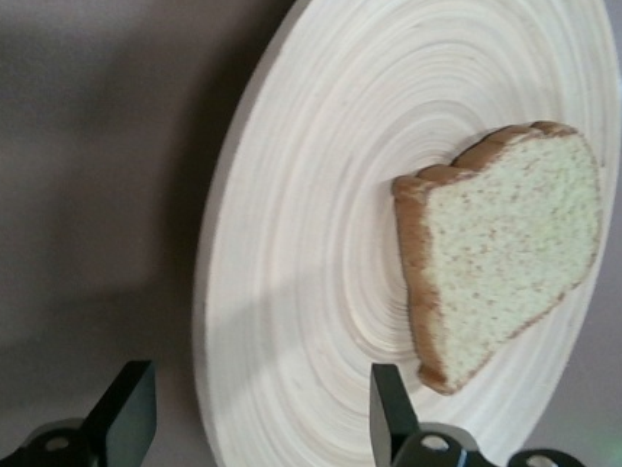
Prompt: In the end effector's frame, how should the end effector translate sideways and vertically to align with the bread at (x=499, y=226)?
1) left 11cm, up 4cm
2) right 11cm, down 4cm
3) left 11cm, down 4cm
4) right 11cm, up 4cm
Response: 4

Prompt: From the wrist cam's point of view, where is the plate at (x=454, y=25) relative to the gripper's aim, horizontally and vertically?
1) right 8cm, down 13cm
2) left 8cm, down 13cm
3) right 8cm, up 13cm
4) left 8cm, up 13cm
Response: 3

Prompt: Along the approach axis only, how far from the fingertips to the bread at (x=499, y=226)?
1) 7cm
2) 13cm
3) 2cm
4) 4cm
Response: 2

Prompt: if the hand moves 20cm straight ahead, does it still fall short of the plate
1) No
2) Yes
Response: 1

